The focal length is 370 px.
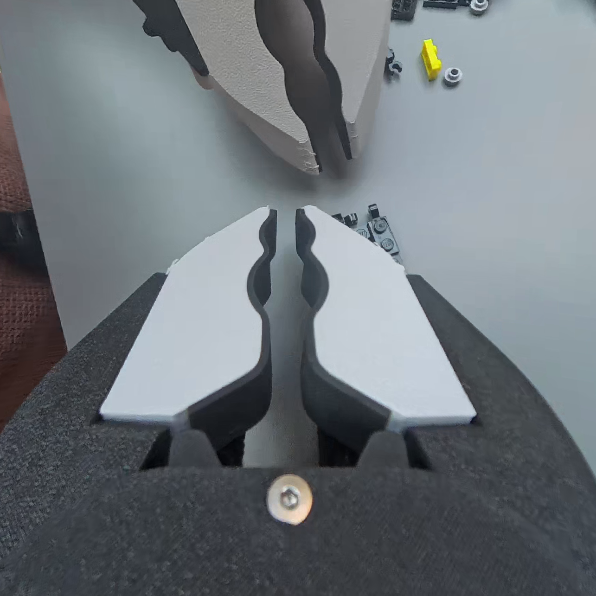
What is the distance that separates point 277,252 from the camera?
0.162m

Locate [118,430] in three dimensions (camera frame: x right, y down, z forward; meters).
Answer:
(-0.029, 0.021, 0.064)

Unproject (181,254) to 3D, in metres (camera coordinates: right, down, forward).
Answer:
(-0.053, -0.022, 0.166)

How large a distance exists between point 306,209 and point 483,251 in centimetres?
8.1

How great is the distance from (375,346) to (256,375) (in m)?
0.025

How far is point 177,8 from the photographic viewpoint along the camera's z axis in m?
0.102

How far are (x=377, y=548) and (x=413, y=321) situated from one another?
0.147 ft

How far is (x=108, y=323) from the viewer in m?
0.081

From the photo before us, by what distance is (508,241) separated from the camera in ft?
0.500

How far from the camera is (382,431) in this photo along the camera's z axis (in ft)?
0.212

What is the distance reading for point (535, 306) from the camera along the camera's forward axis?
0.490 feet

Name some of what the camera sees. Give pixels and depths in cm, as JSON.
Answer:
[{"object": "plate", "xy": [384, 231], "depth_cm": 15.6}]

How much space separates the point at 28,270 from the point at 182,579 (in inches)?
7.52

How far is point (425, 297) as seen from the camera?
0.090m

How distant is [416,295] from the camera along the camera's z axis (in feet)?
0.297
